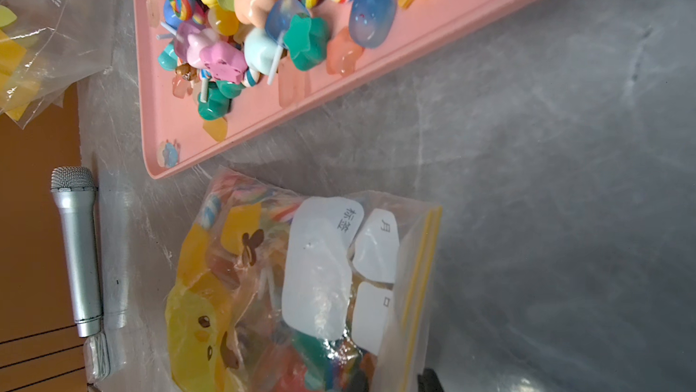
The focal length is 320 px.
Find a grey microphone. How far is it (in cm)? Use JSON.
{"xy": [71, 180], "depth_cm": 45.5}
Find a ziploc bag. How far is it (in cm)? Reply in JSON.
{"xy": [33, 26], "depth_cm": 33.8}
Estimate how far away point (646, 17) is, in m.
0.087
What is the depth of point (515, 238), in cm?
10.9
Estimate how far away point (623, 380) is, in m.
0.092
